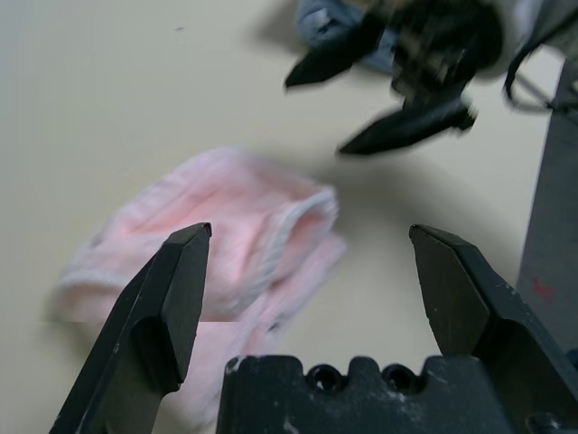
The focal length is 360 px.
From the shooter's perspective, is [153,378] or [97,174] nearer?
[153,378]

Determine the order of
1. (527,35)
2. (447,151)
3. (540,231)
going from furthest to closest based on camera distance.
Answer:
(540,231) > (447,151) > (527,35)

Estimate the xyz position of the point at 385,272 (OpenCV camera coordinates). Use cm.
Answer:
(7.4, 4.0, 27.1)

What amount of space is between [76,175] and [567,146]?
5.763 ft

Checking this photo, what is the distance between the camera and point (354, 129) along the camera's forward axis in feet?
1.136

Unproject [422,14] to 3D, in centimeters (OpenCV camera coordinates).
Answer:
(8.5, -12.9, 22.3)

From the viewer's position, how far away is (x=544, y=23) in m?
0.213

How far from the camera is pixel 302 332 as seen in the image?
236mm

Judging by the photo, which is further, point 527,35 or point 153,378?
point 527,35

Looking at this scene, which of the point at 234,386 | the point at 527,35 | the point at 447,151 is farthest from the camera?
the point at 447,151

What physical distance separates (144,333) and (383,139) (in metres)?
0.185

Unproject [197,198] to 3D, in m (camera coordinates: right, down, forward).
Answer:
(-0.064, -0.015, 0.252)

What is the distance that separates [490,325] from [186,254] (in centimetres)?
7.8

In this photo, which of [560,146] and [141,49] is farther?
[560,146]

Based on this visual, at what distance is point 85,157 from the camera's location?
0.928ft

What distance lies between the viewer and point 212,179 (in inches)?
10.18

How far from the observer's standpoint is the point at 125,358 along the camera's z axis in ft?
0.225

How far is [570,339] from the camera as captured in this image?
3.407 feet

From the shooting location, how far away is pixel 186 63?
1.171 ft

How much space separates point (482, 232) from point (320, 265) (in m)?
0.156

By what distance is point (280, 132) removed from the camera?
0.328 m

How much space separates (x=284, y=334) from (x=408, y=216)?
0.486 ft

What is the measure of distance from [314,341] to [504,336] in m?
0.167
